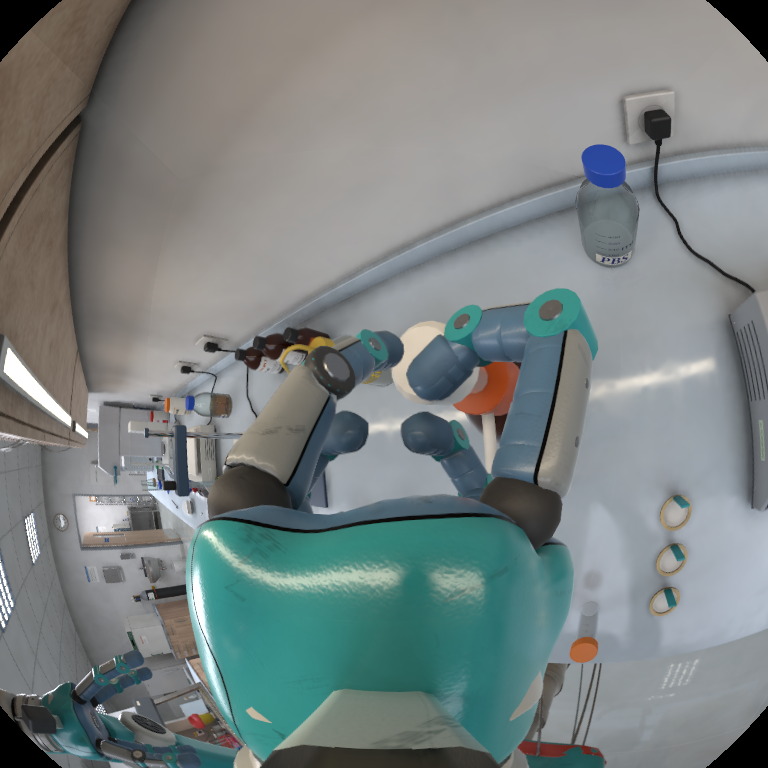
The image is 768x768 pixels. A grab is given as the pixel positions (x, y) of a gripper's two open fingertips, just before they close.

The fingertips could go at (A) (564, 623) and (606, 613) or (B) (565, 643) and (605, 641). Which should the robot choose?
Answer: B

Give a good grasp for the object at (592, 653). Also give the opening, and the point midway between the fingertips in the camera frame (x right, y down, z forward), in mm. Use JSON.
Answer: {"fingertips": [[565, 639], [606, 637]], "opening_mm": 56, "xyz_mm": [253, 319, 220]}

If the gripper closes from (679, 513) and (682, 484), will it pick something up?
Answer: Yes

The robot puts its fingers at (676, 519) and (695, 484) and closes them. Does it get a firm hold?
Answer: Yes

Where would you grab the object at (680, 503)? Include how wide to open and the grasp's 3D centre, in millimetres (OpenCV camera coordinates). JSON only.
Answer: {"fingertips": [[679, 514], [694, 491]], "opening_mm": 35, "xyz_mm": [377, 149, 218]}

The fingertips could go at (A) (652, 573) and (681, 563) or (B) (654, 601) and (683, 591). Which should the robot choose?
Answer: B

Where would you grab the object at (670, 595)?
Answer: [[665, 582], [666, 607]]

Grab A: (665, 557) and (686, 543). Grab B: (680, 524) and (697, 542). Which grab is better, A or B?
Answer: A

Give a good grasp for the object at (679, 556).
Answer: [[654, 587], [689, 538]]

